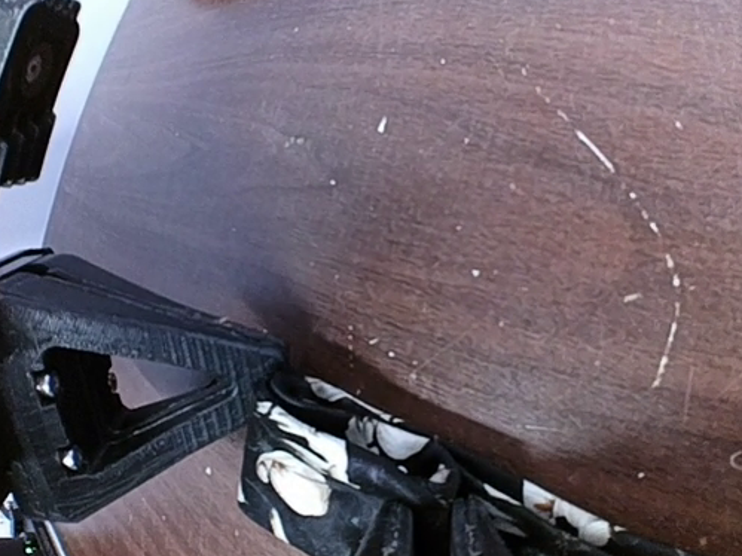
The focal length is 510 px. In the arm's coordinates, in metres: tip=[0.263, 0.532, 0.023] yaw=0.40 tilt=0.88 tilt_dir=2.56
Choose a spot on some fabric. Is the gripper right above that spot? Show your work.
Fabric: at (426, 528)
Spot straight below the gripper: (432, 522)
Offset right in the picture ≈ 0.004 m
Offset up in the picture ≈ 0.001 m
Picture right, in the arm's axes = (cos(yaw), sin(yaw)) = (cos(0.40), sin(0.40)) = (0.921, 0.389)
Picture up, in the arm's axes = (-sin(yaw), cos(yaw)) = (-0.389, 0.921)
Move = offset right · picture right + offset up · picture up = 0.004 · (0.921, 0.389) + 0.001 · (-0.389, 0.921) = (0.003, 0.002) m
Goal = tip + move = (0.263, 0.532) + (0.003, 0.002) = (0.266, 0.534) m
Distance to move = √(0.003² + 0.002²) = 0.004 m
Lined up (within 0.02 m)? 0.004 < 0.02, so yes
